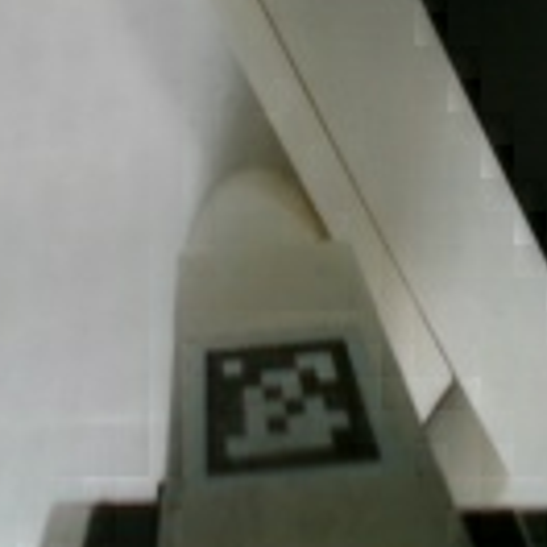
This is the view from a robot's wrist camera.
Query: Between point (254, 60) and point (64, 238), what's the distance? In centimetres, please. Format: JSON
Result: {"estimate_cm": 5.3}
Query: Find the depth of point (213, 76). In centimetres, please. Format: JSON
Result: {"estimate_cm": 13.7}
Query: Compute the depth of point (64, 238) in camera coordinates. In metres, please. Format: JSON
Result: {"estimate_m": 0.139}
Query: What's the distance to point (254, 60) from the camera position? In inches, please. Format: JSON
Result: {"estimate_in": 4.4}
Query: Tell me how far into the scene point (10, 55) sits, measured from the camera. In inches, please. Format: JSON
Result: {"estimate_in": 5.2}
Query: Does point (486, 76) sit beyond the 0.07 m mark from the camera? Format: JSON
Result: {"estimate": true}
